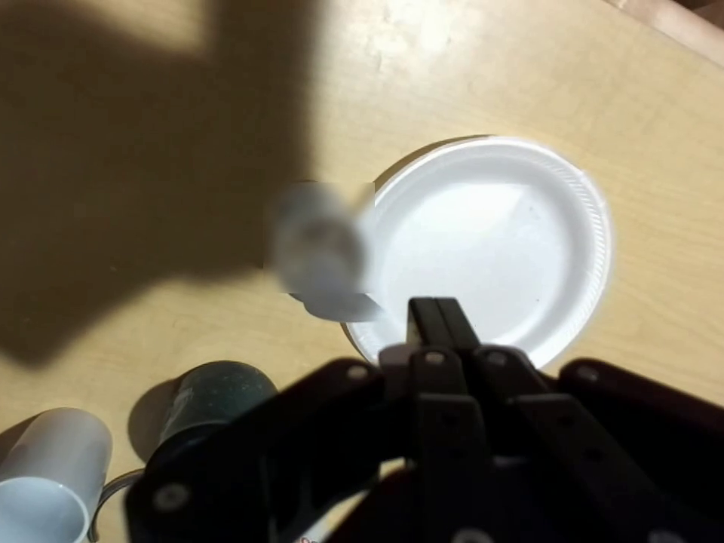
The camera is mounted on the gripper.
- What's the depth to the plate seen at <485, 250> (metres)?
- ~0.451 metres.
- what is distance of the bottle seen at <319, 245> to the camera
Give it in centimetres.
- ~31.8 centimetres.
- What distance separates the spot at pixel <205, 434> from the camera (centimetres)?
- ~37.0 centimetres.
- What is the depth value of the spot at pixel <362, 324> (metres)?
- ~0.436 metres.
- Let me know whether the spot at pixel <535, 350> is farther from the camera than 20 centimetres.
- Yes.
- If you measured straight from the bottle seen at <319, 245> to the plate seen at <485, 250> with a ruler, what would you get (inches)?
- ~7.1 inches.
